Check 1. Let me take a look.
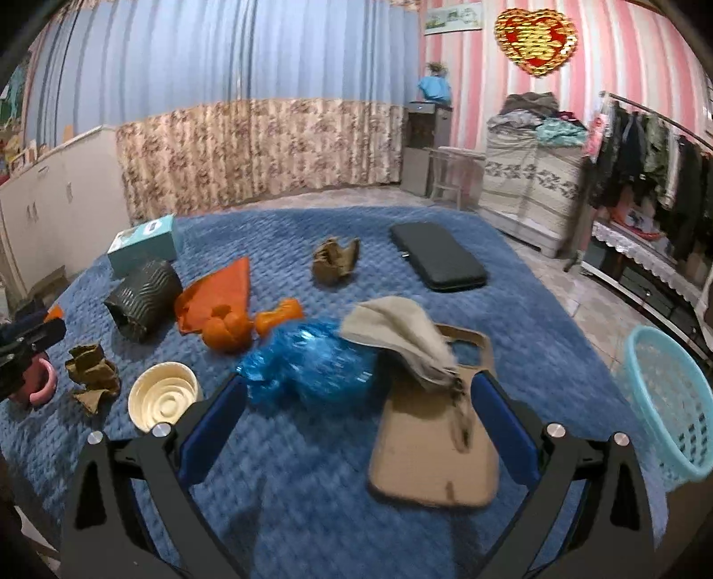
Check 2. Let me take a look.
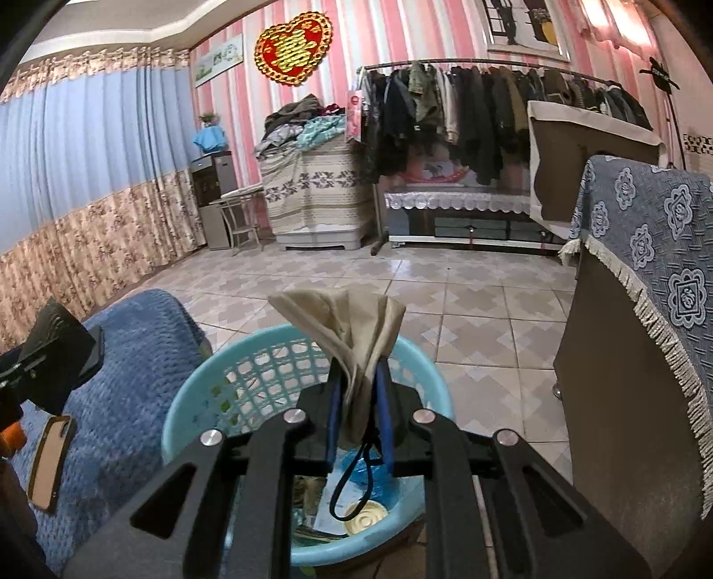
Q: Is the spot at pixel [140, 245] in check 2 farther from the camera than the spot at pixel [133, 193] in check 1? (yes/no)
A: yes
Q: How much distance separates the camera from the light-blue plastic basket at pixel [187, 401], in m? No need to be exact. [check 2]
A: 0.2 m
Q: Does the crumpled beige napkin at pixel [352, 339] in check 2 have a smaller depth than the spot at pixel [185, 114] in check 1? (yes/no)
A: yes
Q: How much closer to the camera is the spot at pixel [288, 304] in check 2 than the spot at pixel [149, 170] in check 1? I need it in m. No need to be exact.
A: 1.5 m
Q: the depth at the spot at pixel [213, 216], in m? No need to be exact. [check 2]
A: 2.5 m
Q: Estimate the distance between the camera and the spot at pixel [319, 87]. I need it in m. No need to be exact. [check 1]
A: 2.0 m
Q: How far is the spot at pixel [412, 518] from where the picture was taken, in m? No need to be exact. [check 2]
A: 0.1 m
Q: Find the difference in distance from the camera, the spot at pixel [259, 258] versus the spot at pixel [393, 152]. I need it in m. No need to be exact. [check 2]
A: 0.5 m
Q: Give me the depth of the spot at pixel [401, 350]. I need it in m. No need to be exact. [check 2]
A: 0.3 m
